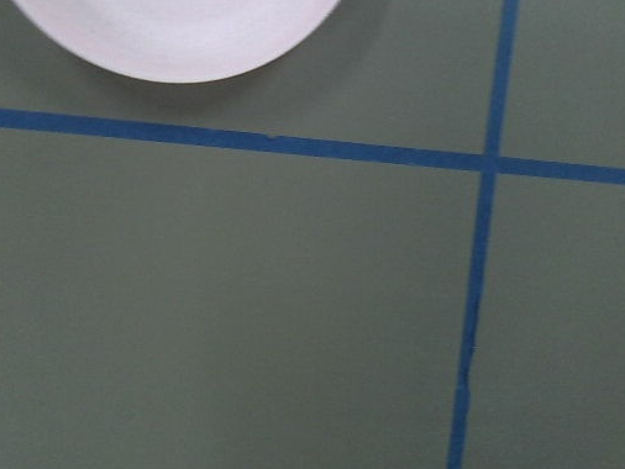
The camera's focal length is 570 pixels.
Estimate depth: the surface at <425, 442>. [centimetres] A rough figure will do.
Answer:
roughly 36 cm
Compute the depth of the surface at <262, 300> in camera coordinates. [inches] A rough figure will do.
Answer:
roughly 13 in
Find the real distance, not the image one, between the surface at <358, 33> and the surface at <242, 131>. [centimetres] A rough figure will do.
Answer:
roughly 9 cm
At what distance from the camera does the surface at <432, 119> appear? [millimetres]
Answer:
roughly 345 mm
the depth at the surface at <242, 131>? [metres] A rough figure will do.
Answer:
roughly 0.32 m
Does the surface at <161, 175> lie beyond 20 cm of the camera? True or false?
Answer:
true
